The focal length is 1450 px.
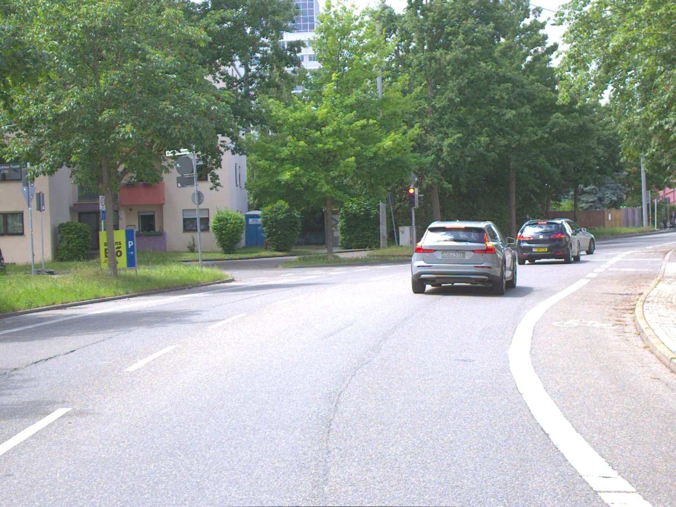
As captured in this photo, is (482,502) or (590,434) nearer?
(482,502)

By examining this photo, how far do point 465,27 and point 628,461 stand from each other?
203 ft

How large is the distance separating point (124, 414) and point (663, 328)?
10906mm

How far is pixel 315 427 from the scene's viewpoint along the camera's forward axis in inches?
427

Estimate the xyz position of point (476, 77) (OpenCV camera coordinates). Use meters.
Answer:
(6.61, -8.32, 68.92)

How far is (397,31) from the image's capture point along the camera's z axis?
6343 centimetres

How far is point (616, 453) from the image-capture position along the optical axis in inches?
392

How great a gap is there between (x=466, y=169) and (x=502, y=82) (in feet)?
28.0

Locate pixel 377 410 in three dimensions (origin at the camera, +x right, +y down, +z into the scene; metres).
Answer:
(0.33, 1.29, 11.98)

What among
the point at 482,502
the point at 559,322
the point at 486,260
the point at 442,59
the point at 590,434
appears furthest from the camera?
the point at 442,59

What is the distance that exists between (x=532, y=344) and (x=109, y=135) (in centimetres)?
1957

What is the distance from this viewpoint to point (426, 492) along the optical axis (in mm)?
8393

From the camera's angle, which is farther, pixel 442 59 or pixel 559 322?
pixel 442 59

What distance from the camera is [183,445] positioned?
9.98 meters

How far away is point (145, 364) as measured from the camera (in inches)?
627

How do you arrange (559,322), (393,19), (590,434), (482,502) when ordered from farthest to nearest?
1. (393,19)
2. (559,322)
3. (590,434)
4. (482,502)

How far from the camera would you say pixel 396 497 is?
8272mm

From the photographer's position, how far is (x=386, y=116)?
201ft

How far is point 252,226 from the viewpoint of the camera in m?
75.9

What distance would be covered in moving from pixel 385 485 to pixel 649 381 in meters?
6.73

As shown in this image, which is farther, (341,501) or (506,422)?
(506,422)

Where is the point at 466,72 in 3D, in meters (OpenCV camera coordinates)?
(6.22, -8.66, 69.85)

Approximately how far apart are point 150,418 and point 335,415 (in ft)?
4.81
